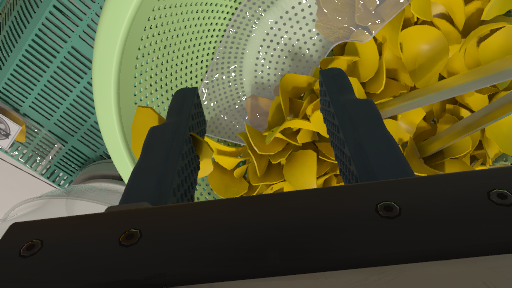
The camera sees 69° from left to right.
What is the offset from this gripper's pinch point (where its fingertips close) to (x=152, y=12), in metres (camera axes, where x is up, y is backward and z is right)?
(0.053, -0.044, -0.059)

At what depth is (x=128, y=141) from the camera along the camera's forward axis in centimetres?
25.3

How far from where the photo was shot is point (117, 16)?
19.2 centimetres

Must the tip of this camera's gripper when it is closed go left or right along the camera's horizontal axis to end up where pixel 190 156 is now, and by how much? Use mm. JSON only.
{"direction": "left", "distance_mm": 25}

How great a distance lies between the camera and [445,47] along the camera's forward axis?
245 mm

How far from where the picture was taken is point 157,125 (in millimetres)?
134

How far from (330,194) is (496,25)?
20.4 centimetres

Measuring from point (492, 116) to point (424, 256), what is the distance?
21.0 centimetres

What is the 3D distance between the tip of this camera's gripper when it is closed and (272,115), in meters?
0.131

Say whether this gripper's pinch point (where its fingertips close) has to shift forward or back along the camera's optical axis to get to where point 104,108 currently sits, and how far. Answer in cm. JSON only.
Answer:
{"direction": "forward", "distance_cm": 6.8}

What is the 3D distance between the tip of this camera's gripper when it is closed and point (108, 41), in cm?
9.7

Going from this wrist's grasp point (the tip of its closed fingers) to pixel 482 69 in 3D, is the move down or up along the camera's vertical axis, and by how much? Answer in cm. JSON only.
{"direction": "up", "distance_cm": 2.2}

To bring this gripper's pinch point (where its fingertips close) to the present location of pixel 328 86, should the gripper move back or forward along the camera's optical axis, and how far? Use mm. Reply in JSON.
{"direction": "back", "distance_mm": 21}

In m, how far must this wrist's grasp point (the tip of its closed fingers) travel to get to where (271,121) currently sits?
0.131

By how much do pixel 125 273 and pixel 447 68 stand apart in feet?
0.876

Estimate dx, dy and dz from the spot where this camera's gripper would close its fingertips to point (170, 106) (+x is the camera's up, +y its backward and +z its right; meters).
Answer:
(-0.005, 0.016, -0.036)

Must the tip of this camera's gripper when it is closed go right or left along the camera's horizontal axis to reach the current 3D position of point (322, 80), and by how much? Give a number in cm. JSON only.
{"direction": "right", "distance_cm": 2.4}

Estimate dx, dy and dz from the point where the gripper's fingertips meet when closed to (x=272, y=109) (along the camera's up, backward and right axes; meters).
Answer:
(0.007, -0.130, 0.011)

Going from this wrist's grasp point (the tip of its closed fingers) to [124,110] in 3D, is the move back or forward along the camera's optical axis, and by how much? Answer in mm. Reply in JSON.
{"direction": "forward", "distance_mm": 77}

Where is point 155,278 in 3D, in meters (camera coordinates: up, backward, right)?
(-0.024, -0.065, -0.018)
